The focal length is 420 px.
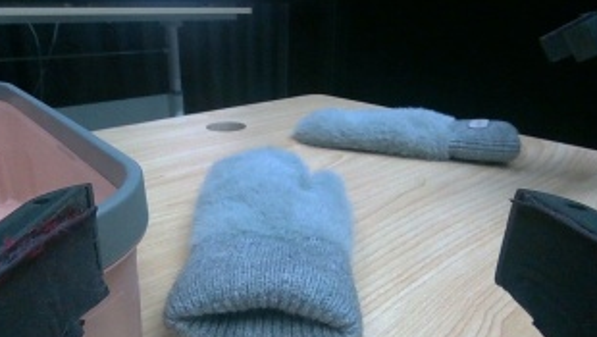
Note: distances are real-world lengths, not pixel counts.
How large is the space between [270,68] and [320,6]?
1.088 meters

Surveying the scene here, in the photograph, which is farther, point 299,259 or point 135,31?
point 135,31

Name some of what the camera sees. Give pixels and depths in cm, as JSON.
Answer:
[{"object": "pink bin", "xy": [112, 164], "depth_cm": 13.4}]

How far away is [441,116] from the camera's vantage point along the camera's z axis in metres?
0.441

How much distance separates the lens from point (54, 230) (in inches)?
2.55

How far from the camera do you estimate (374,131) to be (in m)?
0.425

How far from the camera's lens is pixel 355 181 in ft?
1.185

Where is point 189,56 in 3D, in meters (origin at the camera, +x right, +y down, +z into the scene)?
(-0.569, -0.580, 2.149)

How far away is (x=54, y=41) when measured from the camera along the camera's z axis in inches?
66.06

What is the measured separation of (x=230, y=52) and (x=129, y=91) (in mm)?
622

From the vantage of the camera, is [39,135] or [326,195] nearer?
[39,135]

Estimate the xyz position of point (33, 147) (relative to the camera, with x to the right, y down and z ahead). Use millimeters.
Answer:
(-158, -13, 234)

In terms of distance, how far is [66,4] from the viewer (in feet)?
4.020

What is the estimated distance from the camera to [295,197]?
0.250m

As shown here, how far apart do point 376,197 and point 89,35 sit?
1.835 meters

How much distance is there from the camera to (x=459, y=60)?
90.0cm

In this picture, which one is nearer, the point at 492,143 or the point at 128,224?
the point at 128,224

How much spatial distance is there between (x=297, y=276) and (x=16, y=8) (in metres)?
1.356
